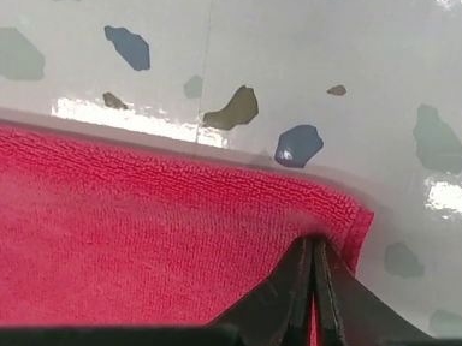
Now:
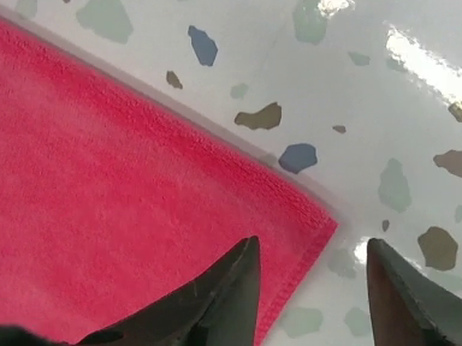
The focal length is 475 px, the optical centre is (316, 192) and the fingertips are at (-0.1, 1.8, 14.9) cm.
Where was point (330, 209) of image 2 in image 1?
[361, 196]
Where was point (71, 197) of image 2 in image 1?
[59, 280]
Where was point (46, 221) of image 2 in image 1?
[45, 314]
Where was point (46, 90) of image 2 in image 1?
out of view
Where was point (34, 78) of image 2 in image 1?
out of view
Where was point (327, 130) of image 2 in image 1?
[322, 97]
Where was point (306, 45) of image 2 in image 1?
out of view
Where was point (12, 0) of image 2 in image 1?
out of view
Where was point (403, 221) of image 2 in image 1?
out of view
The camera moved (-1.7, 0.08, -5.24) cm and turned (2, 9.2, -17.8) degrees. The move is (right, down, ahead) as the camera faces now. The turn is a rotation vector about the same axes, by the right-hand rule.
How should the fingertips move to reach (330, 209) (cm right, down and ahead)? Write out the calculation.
In image 1: (361, 196)
Lens distortion: small
Without the rotation = (361, 196) rotated by (-2, -9.2, 17.8) degrees = (280, 214)
Disparity in x = 280 - 330 = -50 px
Pixels from centre = 280 - 316 = -36 px
Depth = (focal length × move right - pixels from centre × move ahead) / disparity = (475 × (-1.7) - (-36) × (-5.24)) / (-50) = (-807.5 - 188.64) / (-50) = -996.14 / (-50) = 19.9 cm
Right of the camera = (x - centre x) × depth / focal length = (330 - 316) × 19.9 / 475 = 0.6 cm
Down from the camera = (y - centre y) × depth / focal length = (209 - 192) × 19.9 / 475 = 0.7 cm
From the fingertips = (right, down, depth) - fingertips = (0.6, 0.7, 19.9) - (-0.1, 1.8, 14.9) = (0.7, -1.1, 5.0) cm
Between the fingers? no
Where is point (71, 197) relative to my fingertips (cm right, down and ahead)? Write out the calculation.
In image 1: (59, 280)
Lens distortion: small
Without the rotation = (59, 280) rotated by (-2, -9.2, 17.8) degrees = (-70, 202)
Disparity in x = -70 - 71 = -141 px
Pixels from centre = -70 - 316 = -386 px
Depth = (focal length × move right - pixels from centre × move ahead) / disparity = (475 × (-1.7) - (-386) × (-5.24)) / (-141) = (-807.5 - 2022.64) / (-141) = -2830.14 / (-141) = 20.1 cm
Right of the camera = (x - centre x) × depth / focal length = (71 - 316) × 20.1 / 475 = -10.4 cm
Down from the camera = (y - centre y) × depth / focal length = (197 - 192) × 20.1 / 475 = 0.2 cm
From the fingertips = (right, down, depth) - fingertips = (-10.4, 0.2, 20.1) - (-0.1, 1.8, 14.9) = (-10.3, -1.6, 5.2) cm
Between the fingers? no
